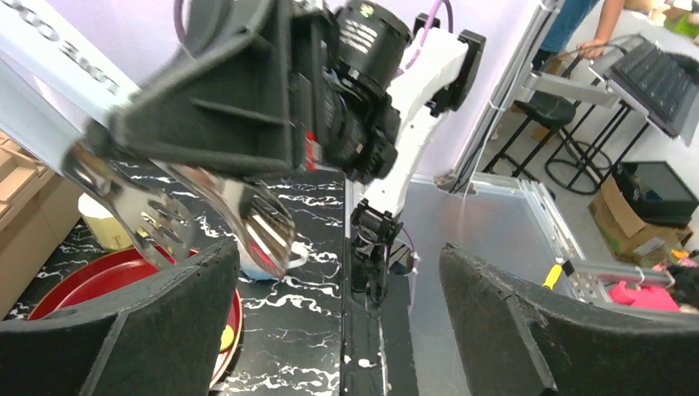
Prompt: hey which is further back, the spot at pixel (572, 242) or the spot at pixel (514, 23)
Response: the spot at pixel (572, 242)

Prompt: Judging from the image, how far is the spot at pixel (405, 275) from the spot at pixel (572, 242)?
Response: 18.8 inches

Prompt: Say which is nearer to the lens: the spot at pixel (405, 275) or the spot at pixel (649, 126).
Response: the spot at pixel (405, 275)

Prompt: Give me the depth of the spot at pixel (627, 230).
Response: 75.7 inches

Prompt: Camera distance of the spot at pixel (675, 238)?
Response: 72.4 inches

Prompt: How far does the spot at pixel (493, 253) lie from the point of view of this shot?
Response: 31.7 inches

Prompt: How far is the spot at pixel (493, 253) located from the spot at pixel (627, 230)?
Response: 65.0 inches

